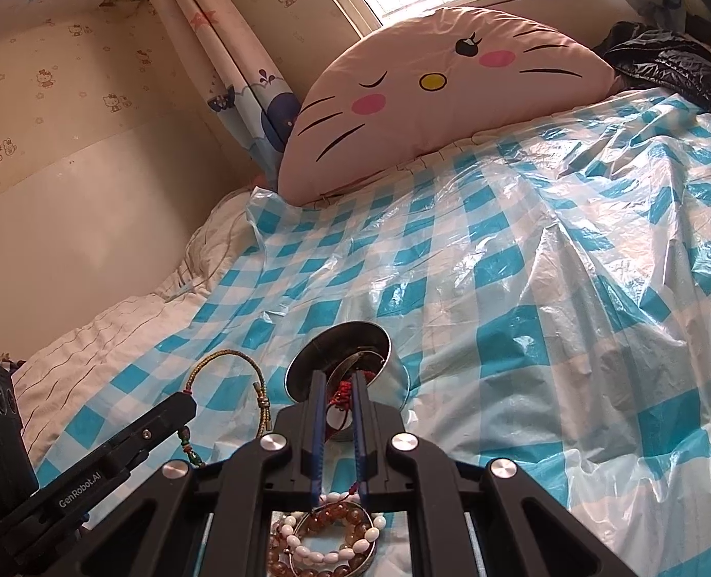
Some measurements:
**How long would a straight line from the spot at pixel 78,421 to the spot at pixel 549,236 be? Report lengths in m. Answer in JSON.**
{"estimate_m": 0.628}

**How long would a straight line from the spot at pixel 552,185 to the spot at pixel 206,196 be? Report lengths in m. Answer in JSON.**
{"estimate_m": 1.148}

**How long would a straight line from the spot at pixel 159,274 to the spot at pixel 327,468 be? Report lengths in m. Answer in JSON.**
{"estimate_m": 0.892}

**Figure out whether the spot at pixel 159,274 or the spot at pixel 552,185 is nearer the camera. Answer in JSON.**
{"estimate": "spot at pixel 552,185"}

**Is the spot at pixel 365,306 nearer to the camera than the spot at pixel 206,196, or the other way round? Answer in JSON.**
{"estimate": "spot at pixel 365,306"}

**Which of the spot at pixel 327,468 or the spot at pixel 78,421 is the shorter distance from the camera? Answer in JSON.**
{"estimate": "spot at pixel 327,468"}

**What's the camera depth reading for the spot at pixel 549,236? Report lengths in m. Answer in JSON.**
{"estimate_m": 0.266}

